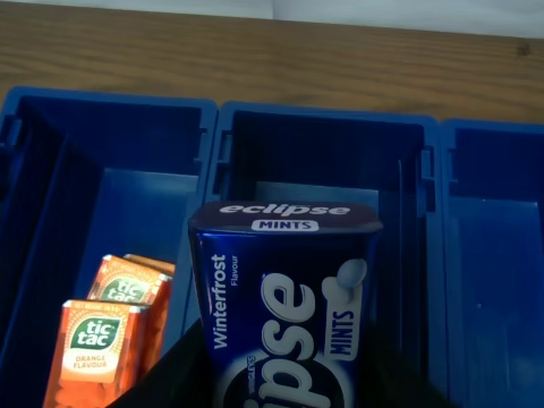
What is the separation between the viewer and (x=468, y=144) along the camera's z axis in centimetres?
17.2

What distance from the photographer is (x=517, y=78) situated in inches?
10.25

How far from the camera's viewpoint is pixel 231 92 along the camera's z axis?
269 millimetres

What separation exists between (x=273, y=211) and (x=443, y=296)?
0.099m

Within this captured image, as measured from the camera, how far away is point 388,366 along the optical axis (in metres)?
0.065

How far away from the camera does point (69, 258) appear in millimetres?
210

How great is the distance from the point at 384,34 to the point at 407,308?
213mm

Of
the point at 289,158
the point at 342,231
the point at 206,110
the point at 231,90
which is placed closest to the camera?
the point at 342,231

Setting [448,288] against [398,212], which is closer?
[448,288]

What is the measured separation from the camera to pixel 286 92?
0.875 feet

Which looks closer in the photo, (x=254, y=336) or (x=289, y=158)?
(x=254, y=336)

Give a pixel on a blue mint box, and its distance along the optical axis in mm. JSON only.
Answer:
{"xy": [289, 306], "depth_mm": 65}

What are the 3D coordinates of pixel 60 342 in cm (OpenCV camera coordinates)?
(-9.7, 6.4, 17.4)

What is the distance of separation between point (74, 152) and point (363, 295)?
193 millimetres

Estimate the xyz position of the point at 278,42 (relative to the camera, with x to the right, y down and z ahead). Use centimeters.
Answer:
(0.5, -12.2, 28.1)

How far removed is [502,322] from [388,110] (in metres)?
0.153

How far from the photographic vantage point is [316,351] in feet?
0.219

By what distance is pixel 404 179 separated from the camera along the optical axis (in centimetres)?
18.1
